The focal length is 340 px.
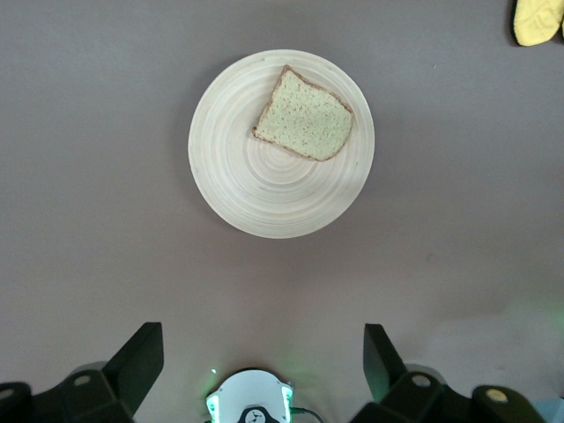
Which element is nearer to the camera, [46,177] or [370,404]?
[370,404]

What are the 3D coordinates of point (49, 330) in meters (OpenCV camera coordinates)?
(-0.429, 0.210, 0.618)

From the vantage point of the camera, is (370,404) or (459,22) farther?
(459,22)

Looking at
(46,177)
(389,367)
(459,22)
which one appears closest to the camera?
(389,367)

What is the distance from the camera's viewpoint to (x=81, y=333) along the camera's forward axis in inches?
24.92

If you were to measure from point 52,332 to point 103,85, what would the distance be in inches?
17.84

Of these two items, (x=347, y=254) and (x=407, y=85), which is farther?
(x=347, y=254)

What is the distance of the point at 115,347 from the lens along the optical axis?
25.90 inches

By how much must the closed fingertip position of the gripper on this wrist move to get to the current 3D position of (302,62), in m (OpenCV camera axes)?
(0.037, -0.288, 0.338)

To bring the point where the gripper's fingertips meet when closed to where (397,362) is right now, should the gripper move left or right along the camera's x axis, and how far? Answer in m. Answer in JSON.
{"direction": "right", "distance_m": 0.049}

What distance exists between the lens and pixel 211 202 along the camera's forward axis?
0.554 meters

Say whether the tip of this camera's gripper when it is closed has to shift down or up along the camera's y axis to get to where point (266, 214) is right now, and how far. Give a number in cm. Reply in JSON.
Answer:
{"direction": "up", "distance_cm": 6.4}

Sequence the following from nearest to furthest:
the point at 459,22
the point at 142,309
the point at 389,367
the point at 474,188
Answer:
1. the point at 389,367
2. the point at 459,22
3. the point at 142,309
4. the point at 474,188

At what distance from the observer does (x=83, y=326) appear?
0.629 m

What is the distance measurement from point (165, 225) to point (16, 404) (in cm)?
51.7

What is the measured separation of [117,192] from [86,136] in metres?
0.097

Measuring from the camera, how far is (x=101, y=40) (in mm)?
478

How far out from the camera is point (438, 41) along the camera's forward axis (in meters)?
0.570

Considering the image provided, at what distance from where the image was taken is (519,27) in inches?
22.46

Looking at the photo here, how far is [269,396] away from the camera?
0.716 meters

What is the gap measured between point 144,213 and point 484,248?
2.317ft

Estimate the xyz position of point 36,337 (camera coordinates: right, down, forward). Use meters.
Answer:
(-0.453, 0.224, 0.618)

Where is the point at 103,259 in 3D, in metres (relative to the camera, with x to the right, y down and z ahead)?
(-0.316, 0.077, 0.591)

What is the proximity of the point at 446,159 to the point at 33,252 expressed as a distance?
2.473ft

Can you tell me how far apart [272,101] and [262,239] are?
0.823 feet

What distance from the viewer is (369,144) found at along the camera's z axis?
567 millimetres

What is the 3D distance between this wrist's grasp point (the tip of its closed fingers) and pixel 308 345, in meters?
0.630
